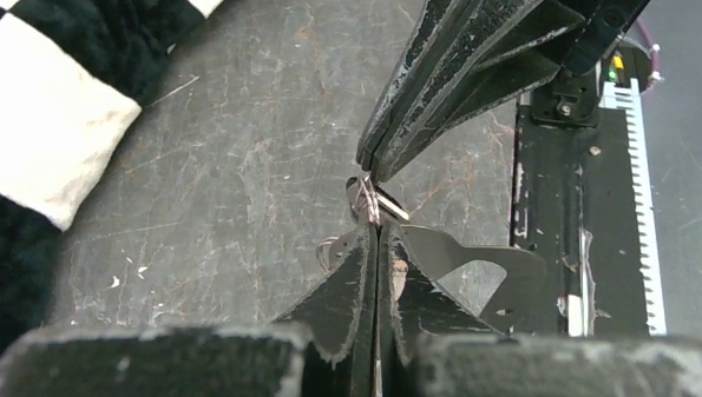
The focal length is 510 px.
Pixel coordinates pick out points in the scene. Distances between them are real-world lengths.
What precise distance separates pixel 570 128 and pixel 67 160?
1.597 feet

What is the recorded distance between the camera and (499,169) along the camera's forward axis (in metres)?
0.504

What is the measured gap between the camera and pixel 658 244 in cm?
44.6

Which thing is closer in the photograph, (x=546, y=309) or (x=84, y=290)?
(x=546, y=309)

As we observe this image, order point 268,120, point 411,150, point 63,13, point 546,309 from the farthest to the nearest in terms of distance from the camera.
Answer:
point 268,120
point 63,13
point 546,309
point 411,150

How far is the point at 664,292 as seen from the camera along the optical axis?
42.4cm

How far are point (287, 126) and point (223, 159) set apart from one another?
2.97 inches

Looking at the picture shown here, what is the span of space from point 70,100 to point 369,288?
47.2 cm

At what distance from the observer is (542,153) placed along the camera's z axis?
50.7 centimetres

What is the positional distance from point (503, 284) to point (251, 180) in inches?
10.39

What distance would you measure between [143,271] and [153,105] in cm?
20.3

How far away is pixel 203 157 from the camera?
545 mm

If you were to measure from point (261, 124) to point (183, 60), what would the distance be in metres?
0.148

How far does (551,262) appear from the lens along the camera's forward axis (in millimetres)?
449

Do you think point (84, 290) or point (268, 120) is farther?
point (268, 120)

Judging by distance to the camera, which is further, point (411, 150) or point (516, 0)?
point (411, 150)

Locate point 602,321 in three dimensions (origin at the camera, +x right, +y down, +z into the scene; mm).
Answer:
(210, 103, 418)

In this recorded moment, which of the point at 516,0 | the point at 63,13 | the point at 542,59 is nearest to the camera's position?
the point at 516,0

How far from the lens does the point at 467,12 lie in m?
0.123

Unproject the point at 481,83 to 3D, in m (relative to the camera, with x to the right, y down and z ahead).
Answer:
(0.041, -0.037, 0.157)

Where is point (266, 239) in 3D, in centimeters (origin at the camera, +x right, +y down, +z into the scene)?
(-7.9, 3.8, 49.0)

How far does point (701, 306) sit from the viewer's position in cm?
41.5

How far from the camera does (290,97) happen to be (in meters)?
0.577
